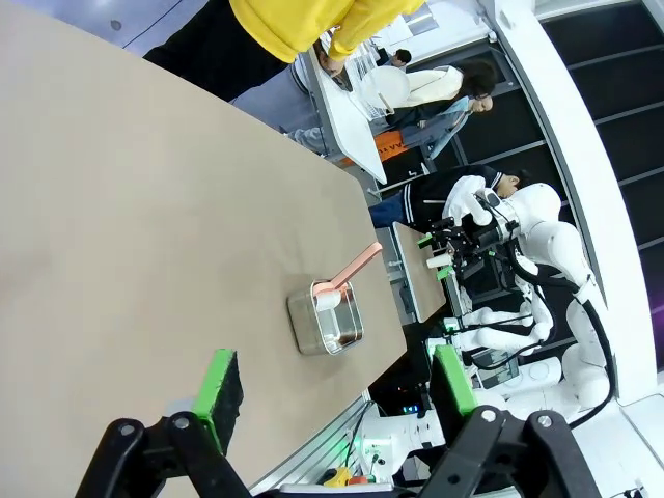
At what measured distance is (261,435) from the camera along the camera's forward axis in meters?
0.455

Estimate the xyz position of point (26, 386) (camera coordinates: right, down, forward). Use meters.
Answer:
(-0.243, 0.105, 0.216)

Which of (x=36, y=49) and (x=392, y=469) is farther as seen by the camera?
(x=392, y=469)

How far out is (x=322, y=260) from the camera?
0.793 meters

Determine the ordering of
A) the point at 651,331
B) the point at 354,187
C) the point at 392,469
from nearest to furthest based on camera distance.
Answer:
the point at 392,469 → the point at 354,187 → the point at 651,331

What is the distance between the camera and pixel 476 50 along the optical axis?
3915 mm

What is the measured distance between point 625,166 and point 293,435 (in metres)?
4.575

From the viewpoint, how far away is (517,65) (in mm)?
3718

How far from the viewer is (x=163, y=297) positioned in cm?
38.8

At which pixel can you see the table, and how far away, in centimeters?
[126, 206], 37.3 centimeters

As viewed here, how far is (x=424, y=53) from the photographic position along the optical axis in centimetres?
406.0

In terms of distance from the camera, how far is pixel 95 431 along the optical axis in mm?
260

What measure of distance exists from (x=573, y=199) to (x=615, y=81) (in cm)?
161.4

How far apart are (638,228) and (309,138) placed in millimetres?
3760

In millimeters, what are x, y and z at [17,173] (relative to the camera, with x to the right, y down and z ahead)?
(-286, -74, 252)

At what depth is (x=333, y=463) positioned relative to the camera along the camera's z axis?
33.44 inches

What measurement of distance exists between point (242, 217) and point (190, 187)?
0.364 feet

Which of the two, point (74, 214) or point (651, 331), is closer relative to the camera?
point (74, 214)
